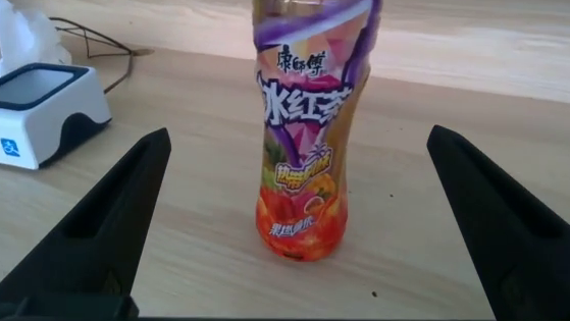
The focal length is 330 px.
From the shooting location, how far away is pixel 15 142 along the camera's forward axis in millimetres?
301

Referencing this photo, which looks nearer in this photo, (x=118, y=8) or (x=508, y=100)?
(x=508, y=100)

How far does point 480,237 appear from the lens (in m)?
0.092

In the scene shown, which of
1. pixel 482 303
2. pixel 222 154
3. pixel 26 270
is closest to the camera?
pixel 26 270

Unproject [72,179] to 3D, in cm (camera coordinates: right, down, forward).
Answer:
(-20.4, 1.9, 31.3)

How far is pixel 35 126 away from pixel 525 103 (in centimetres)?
58.0

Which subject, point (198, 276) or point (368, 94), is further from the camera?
point (368, 94)

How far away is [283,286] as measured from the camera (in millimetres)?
226

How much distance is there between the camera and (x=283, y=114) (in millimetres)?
171

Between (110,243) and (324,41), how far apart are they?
0.114 m

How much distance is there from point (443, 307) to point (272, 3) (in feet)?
0.687

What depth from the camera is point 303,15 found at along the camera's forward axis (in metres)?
0.140

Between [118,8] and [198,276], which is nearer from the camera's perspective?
[198,276]

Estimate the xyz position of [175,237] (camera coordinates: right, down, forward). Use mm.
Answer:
(-85, 60, 258)

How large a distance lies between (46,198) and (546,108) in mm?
587

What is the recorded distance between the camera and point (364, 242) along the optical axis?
0.258m

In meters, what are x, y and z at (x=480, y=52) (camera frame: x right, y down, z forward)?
(0.268, -0.149, 0.455)

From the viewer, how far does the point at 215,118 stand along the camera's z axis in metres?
0.418

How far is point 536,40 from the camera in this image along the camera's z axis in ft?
1.393

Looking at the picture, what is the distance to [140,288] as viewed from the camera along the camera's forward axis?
8.75 inches

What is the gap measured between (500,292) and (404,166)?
262 millimetres

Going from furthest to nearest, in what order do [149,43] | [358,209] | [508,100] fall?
[149,43]
[508,100]
[358,209]

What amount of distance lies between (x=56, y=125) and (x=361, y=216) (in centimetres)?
30.9
